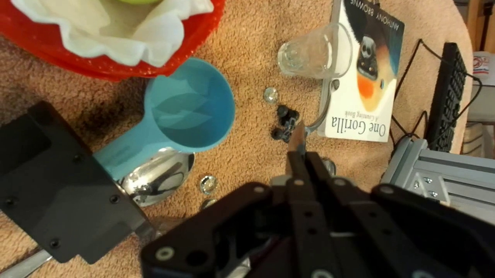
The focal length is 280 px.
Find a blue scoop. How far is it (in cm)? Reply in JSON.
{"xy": [186, 122], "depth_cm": 23.8}
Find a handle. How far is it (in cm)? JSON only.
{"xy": [128, 151], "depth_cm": 18.3}
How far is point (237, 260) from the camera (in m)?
0.110
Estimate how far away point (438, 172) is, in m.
0.433
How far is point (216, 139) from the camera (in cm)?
22.3
